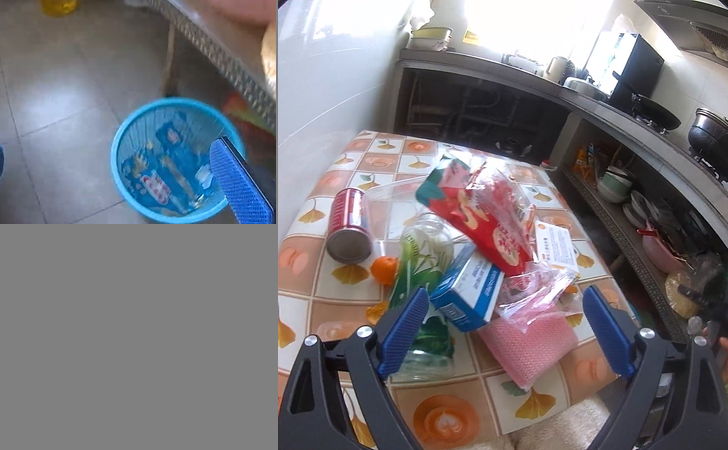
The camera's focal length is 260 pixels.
Q: Give me the range from the camera to the blue wrapper @ <164, 173>.
A: About 21.4 inches.
Q: Where along the depth axis is the metal shelf @ <206, 31>, counting from the camera?
A: About 16.7 inches.
Q: Which is farther from the spot the photo was taken from, the point at <32, 155> or the point at <153, 162>?
A: The point at <32, 155>.
